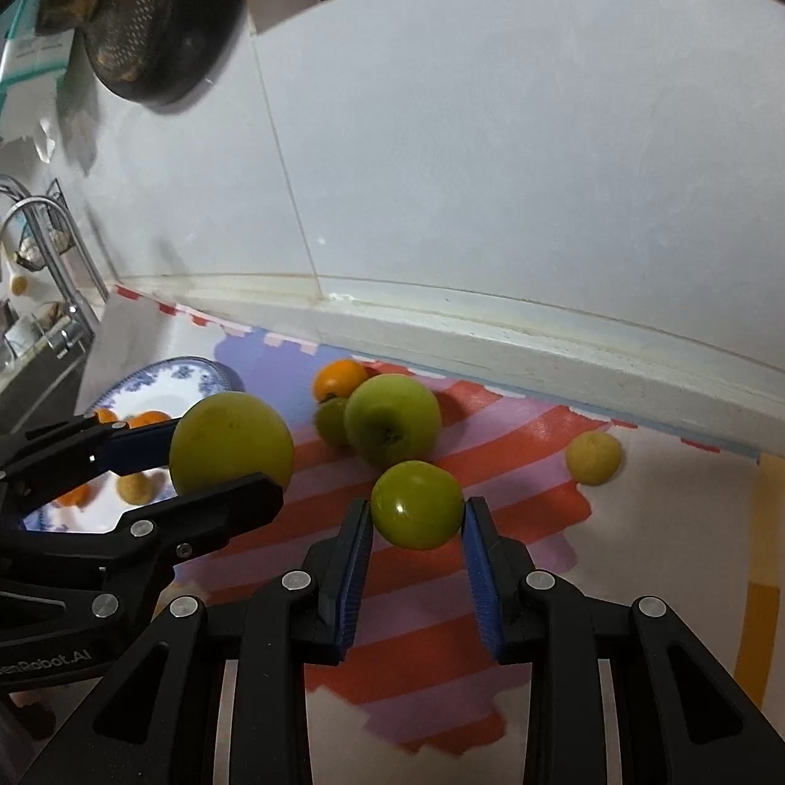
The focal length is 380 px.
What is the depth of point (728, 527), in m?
0.14
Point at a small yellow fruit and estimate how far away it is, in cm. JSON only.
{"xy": [593, 457], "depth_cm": 17.0}
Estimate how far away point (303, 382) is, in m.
0.27
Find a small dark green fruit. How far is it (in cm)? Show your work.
Position in the image: (330, 422)
Edge pixels: (330, 400), (332, 447)
Size in the image = √((332 - 330)² + (447 - 400)²) = 47 px
Real size ≈ 2.7 cm
Depth = focal length × real size / size in the image = 380 × 2.7 / 47 = 21.8 cm
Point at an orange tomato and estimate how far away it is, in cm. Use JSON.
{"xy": [340, 380], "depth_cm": 23.1}
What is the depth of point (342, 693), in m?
0.13
